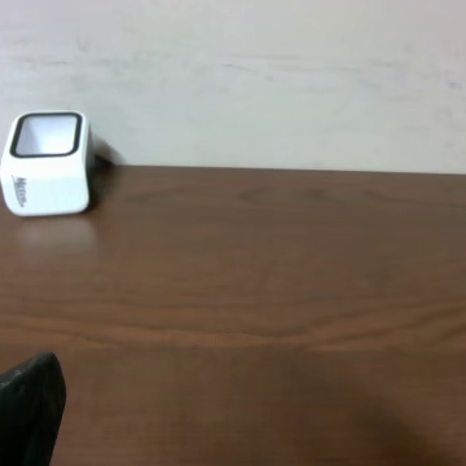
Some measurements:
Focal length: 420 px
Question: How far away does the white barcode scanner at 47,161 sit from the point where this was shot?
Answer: 17.7 inches

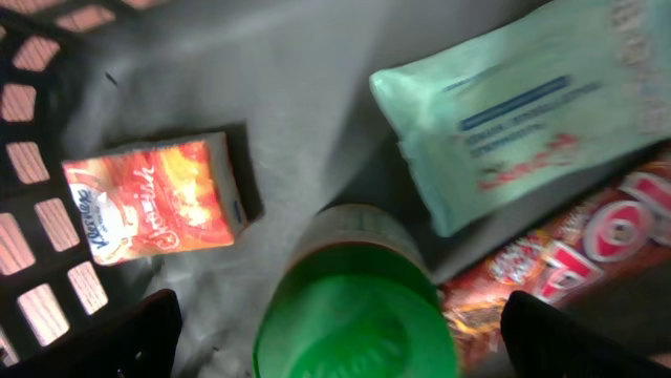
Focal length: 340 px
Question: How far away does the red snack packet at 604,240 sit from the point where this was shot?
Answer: 6.3 inches

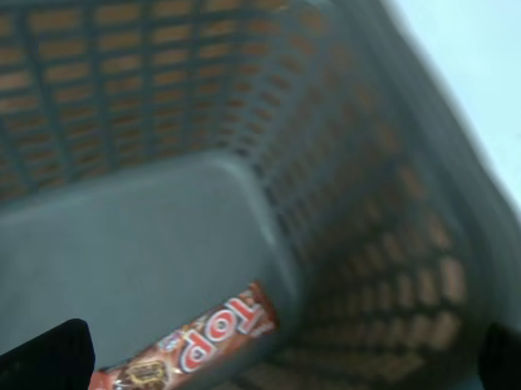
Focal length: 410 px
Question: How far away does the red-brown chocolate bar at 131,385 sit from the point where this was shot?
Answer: 13.7 inches

